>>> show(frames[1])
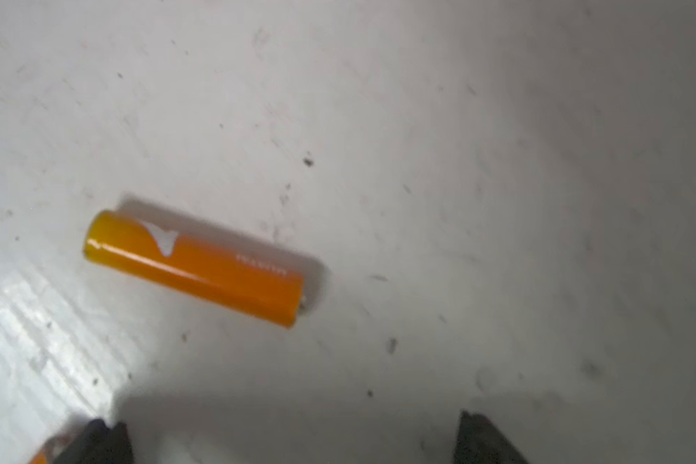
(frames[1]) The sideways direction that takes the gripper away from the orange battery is right.
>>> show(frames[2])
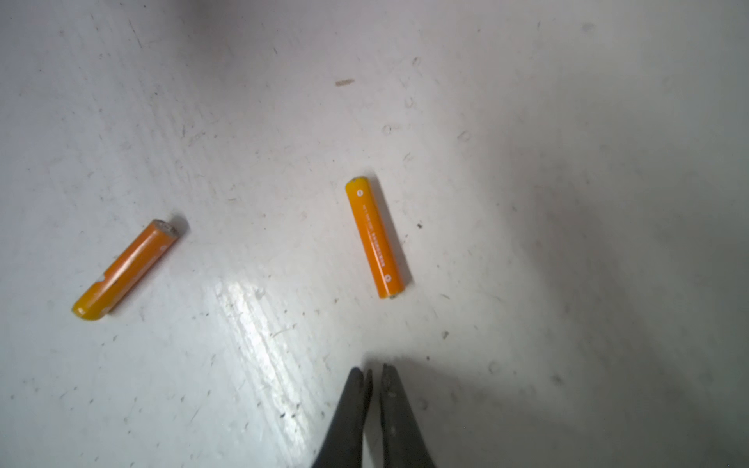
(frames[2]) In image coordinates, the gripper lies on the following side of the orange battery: right.
